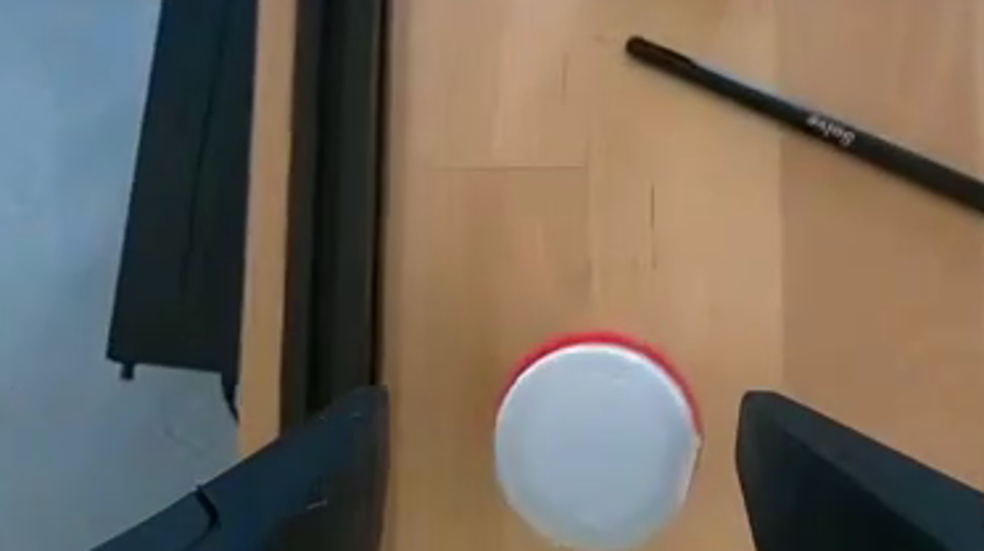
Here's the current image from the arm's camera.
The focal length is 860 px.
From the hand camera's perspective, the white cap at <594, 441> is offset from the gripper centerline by 2 mm down.
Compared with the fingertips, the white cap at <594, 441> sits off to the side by 4 mm to the right.
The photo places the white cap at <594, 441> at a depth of 110 mm.
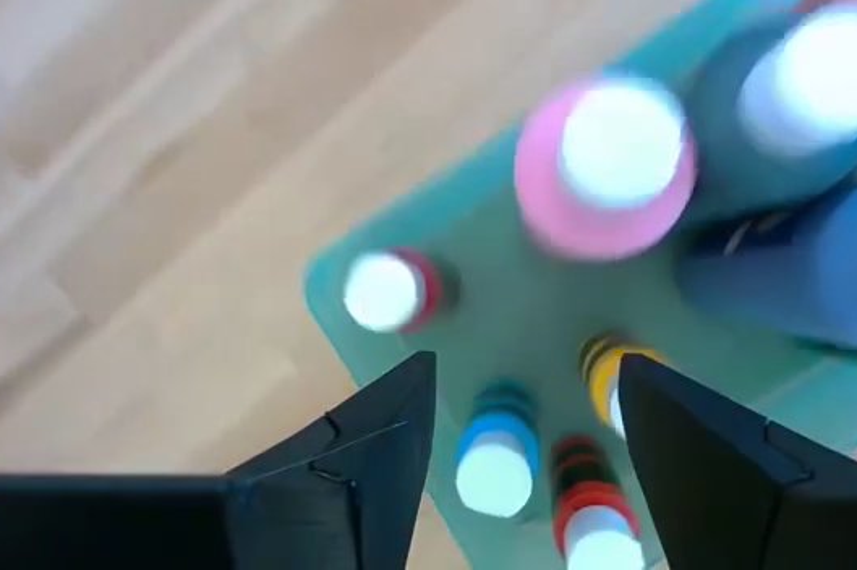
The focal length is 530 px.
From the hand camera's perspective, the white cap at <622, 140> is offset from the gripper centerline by 46 mm up.
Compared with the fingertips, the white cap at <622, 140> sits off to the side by 22 mm to the right.
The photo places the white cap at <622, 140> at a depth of 117 mm.
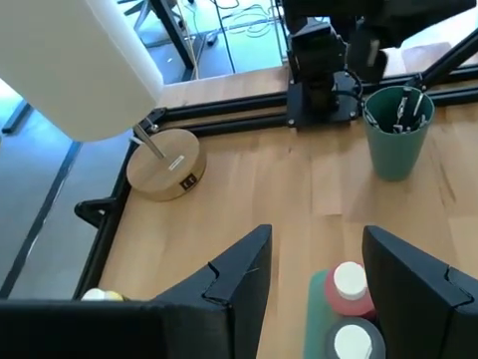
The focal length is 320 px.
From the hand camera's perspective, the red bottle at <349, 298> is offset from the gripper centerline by 124 mm down.
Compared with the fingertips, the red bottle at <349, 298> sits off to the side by 41 mm to the right.
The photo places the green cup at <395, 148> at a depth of 410 mm.
